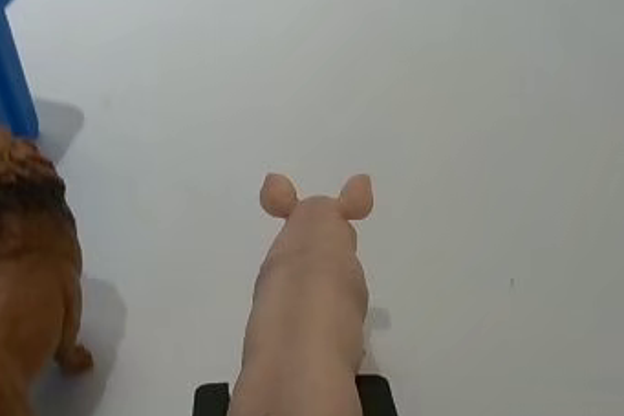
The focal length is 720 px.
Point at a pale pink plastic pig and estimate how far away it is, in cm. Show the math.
Position in the image: (302, 310)
Edges: (241, 355), (362, 360)
Apparent size = sqrt((362 - 241)^2 + (360 - 355)^2) = 121 px
Physical size: about 2.7 cm
Depth = focal length * physical size / apparent size = 720 * 2.7 / 121 = 16.1 cm
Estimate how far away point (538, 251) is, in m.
0.252
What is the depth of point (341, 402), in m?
0.154
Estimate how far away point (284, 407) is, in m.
0.152
